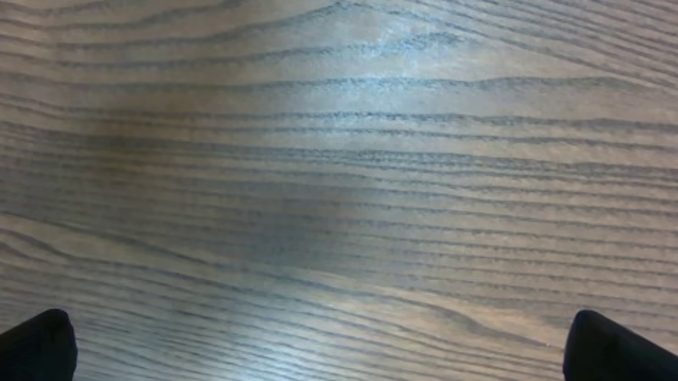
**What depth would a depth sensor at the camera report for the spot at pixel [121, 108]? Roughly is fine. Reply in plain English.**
Seen from the camera, the spot at pixel [121, 108] lies at a depth of 8in.

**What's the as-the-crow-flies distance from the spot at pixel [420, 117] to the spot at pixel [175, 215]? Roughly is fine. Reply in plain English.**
The spot at pixel [175, 215] lies at a distance from the spot at pixel [420, 117] of about 5in.

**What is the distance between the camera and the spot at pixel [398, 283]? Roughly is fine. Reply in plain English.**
Judging by eye, the spot at pixel [398, 283] is 9in from the camera.

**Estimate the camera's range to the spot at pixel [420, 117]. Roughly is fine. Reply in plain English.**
Judging by eye, the spot at pixel [420, 117] is 8in from the camera.

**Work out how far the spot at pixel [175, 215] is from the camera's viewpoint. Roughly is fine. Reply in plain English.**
The depth at the spot at pixel [175, 215] is 8in.

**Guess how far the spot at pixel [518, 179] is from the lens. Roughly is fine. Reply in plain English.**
From the viewpoint of this photo, the spot at pixel [518, 179] is 9in away.

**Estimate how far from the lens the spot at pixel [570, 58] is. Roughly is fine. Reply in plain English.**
The range from the camera to the spot at pixel [570, 58] is 8in.

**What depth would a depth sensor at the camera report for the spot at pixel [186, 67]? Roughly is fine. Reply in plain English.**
The z-distance from the camera to the spot at pixel [186, 67] is 8in.

